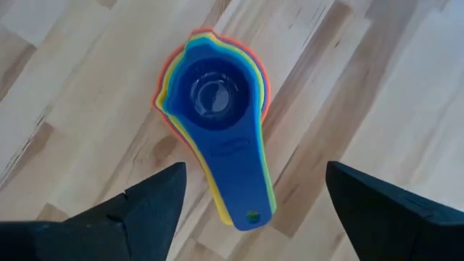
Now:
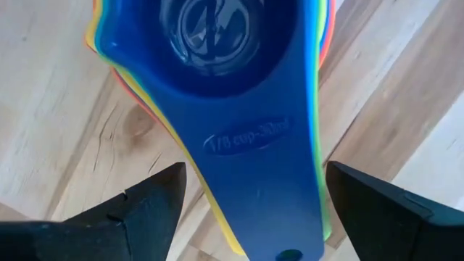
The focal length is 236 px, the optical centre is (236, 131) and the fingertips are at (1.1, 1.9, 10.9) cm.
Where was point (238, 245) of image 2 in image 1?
[227, 212]
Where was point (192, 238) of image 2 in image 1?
[193, 231]
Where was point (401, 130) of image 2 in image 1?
[324, 155]
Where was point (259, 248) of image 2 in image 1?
[237, 209]
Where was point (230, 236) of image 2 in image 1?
[221, 208]
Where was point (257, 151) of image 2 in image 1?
[234, 154]
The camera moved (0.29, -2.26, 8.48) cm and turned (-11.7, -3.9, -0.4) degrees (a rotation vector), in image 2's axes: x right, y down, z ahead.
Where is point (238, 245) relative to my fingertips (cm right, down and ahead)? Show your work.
Same point in image 1: (227, 212)
Lens distortion: small
With the camera's turn undone = (227, 212) rotated by (11.7, 3.9, 0.4) degrees = (243, 161)
Disparity in y = 161 − 245 = -84 px
Pixels from centre = 161 − 131 = 30 px
Depth = (focal length × move down − pixels from centre × move ahead) ÷ disparity = (236 × (-2.26) − 30 × 8.48) ÷ (-84) = (-533.36 − 254.4) ÷ (-84) = -787.76 ÷ (-84) = 9.4 cm
Right of the camera = (x − centre x) × depth ÷ focal length = (238 − 236) × 9.4 ÷ 236 = 0.1 cm
Down from the camera = (y − centre y) × depth ÷ focal length = (245 − 131) × 9.4 ÷ 236 = 4.5 cm
Offset = (right, down, depth) − fingertips = (0.1, 4.5, 9.4) − (1.1, 1.9, 10.9) = (-1.0, 2.6, -1.5) cm
Between the fingers? no
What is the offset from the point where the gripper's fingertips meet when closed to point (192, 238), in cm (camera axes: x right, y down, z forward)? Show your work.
Same point in image 1: (193, 231)
Lens distortion: small
With the camera's turn undone = (193, 231) rotated by (11.7, 3.9, 0.4) degrees = (211, 177)
Disparity in y = 177 − 238 = -61 px
Pixels from centre = 177 − 131 = 46 px
Depth = (focal length × move down − pixels from centre × move ahead) ÷ disparity = (236 × (-2.26) − 46 × 8.48) ÷ (-61) = (-533.36 − 390.08) ÷ (-61) = -923.44 ÷ (-61) = 15.1 cm
Right of the camera = (x − centre x) × depth ÷ focal length = (192 − 236) × 15.1 ÷ 236 = -2.8 cm
Down from the camera = (y − centre y) × depth ÷ focal length = (238 − 131) × 15.1 ÷ 236 = 6.8 cm
Offset = (right, down, depth) − fingertips = (-2.8, 6.8, 15.1) − (1.1, 1.9, 10.9) = (-3.9, 4.9, 4.2) cm
Between the fingers? no
